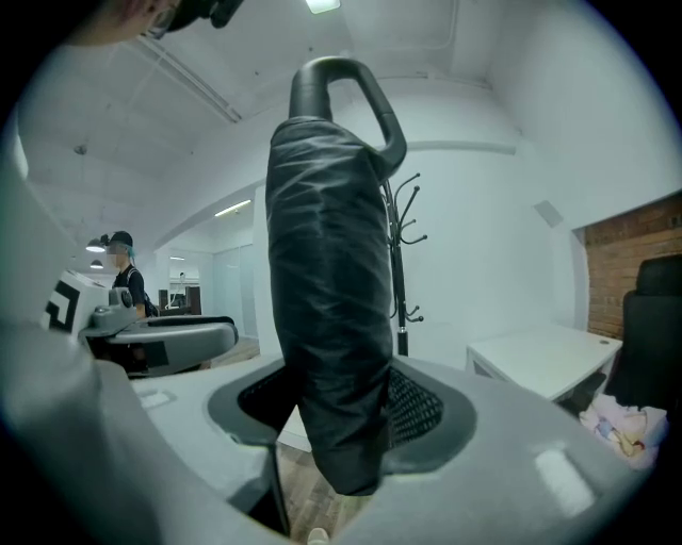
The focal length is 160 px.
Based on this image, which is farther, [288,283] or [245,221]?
[245,221]

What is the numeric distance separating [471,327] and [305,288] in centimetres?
124.5

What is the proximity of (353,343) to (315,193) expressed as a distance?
7.2 cm

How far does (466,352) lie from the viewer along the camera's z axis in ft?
2.85

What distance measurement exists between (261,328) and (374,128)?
6.558 ft

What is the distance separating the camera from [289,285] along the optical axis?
0.07 m

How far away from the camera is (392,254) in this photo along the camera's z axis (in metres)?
0.73

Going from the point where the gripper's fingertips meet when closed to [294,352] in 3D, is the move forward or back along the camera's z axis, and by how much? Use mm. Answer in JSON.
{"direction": "back", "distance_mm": 31}

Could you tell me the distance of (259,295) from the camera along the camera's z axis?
1310mm

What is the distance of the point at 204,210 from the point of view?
5.339ft

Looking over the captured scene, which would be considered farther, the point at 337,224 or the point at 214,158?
the point at 214,158

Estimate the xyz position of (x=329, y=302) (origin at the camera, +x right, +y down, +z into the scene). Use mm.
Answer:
(-6, 13, 70)

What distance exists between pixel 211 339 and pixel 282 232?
114 mm

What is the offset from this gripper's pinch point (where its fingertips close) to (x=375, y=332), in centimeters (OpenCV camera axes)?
(2.3, -2.3, -3.0)

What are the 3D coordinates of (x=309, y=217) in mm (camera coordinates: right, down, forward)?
(-14, -24, 68)

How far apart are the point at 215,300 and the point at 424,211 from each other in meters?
5.24

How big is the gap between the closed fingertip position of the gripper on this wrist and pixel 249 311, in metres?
4.12

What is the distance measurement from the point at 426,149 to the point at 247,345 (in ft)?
15.12

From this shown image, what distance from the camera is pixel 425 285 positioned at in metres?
0.98

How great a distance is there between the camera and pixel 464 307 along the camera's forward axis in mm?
902

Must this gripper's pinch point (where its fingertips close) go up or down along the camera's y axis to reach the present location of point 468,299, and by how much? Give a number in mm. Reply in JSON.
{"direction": "down", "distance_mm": 127}

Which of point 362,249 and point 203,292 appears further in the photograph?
point 203,292

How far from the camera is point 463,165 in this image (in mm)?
946

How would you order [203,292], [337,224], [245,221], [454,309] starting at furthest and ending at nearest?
[203,292], [245,221], [454,309], [337,224]

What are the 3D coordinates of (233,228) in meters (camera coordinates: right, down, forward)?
(-2.826, -1.151, 3.652)

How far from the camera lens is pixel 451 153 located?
3.188ft

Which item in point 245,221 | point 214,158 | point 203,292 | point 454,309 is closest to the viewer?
point 454,309
